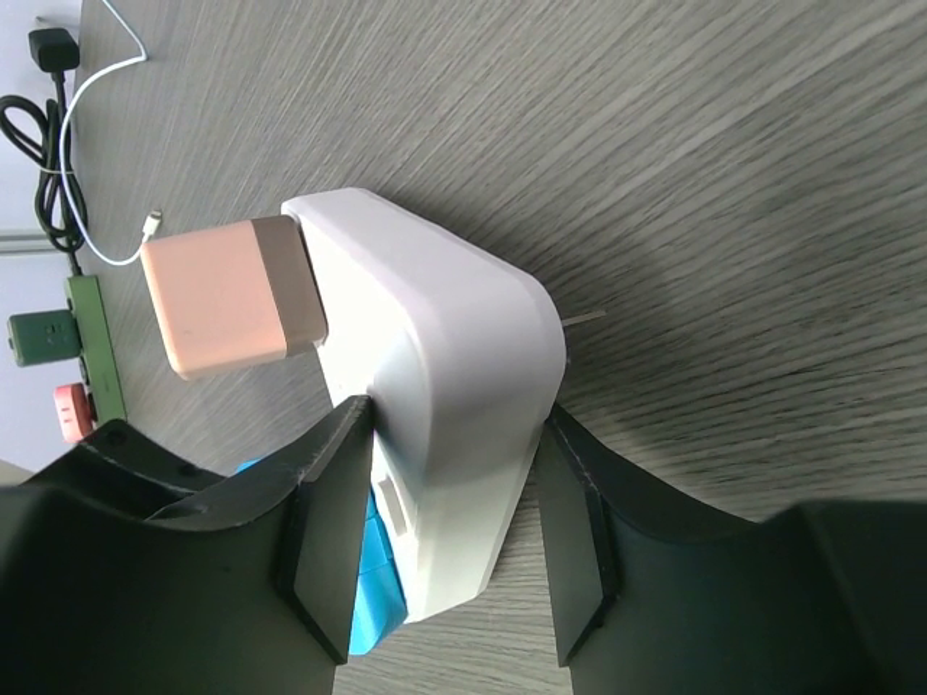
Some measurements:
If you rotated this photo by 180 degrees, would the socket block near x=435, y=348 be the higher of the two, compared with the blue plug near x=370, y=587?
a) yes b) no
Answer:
b)
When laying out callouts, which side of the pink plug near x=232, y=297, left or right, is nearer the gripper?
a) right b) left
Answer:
a)
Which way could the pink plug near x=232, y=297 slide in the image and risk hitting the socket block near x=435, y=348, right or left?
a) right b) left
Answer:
a)
